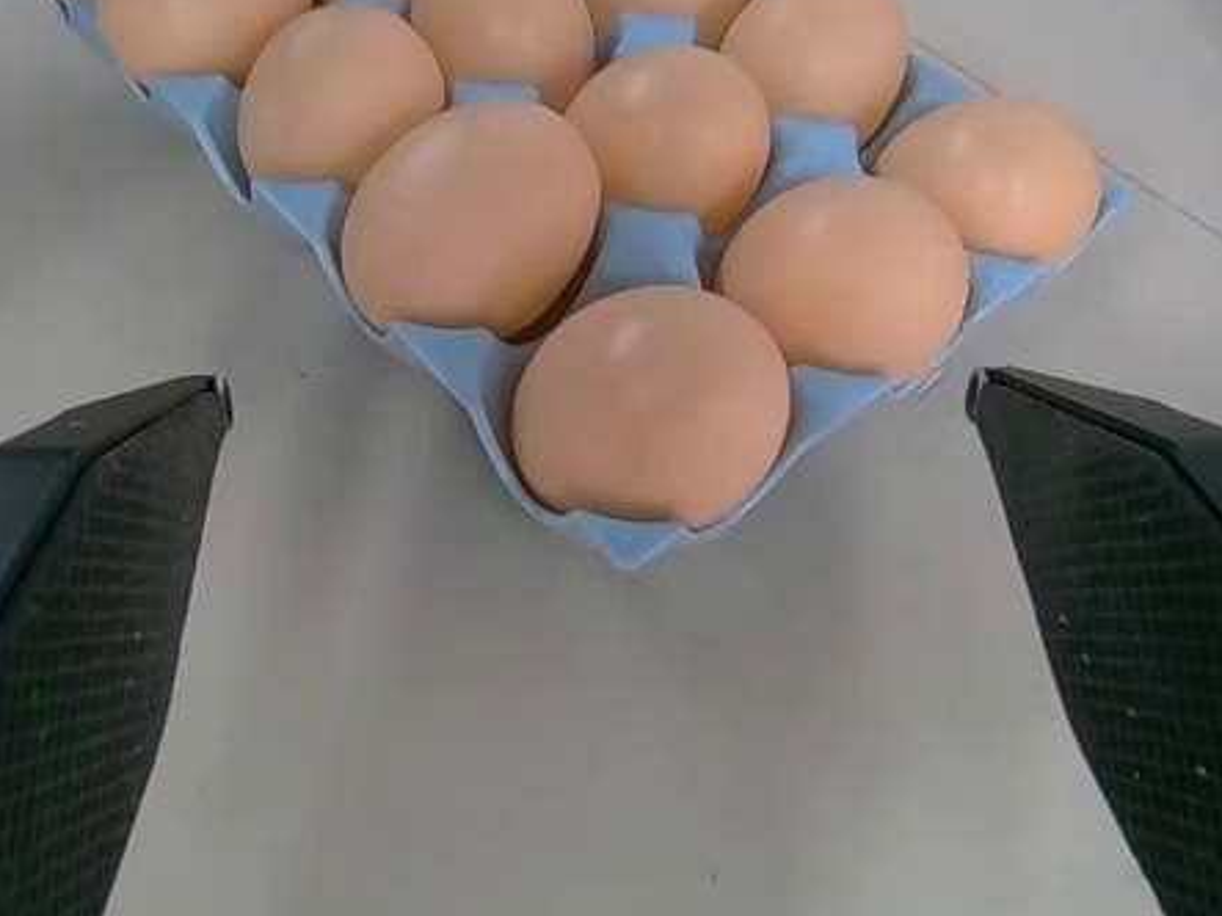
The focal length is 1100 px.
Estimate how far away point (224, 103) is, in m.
0.232
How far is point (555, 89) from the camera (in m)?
0.242
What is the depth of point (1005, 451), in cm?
9.8
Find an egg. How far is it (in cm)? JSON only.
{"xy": [655, 406], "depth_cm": 16.3}
